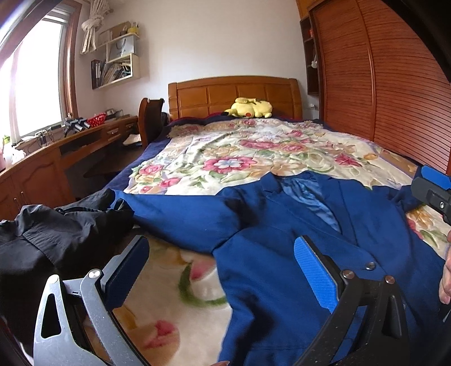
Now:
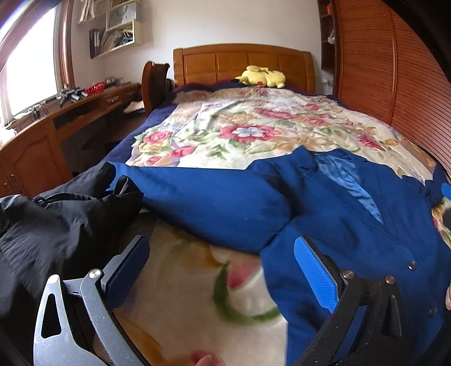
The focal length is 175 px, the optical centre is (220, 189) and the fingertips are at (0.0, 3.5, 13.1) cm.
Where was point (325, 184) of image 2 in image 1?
[285, 203]
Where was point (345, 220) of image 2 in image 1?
[295, 230]
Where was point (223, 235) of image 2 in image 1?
[187, 241]
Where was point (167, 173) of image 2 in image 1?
[155, 199]
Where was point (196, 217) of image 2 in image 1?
[171, 229]
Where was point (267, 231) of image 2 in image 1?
[218, 238]
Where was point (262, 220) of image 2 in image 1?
[216, 230]
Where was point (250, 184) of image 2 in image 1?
[213, 205]
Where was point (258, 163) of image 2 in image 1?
[225, 190]
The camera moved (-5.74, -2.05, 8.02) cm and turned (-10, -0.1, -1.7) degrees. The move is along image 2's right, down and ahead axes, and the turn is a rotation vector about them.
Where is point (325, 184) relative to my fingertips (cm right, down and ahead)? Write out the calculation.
Same point in image 1: (285, 203)
Lens distortion: too large to triangulate
Depth ≈ 29.5 cm
Right of the camera ≈ 20.5 cm
Down from the camera ≈ -1.0 cm
From the fingertips = (right, down, depth) − fingertips = (20.5, -1.0, 29.5) − (0.0, 3.5, 13.1) = (20.5, -4.5, 16.4) cm
Between the fingers? no
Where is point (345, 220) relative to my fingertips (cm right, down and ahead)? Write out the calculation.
Same point in image 1: (295, 230)
Lens distortion: too large to triangulate
Depth ≈ 21.3 cm
Right of the camera ≈ 19.0 cm
Down from the camera ≈ 4.7 cm
From the fingertips = (right, down, depth) − fingertips = (19.0, 4.7, 21.3) − (0.0, 3.5, 13.1) = (19.0, 1.2, 8.2) cm
Between the fingers? no
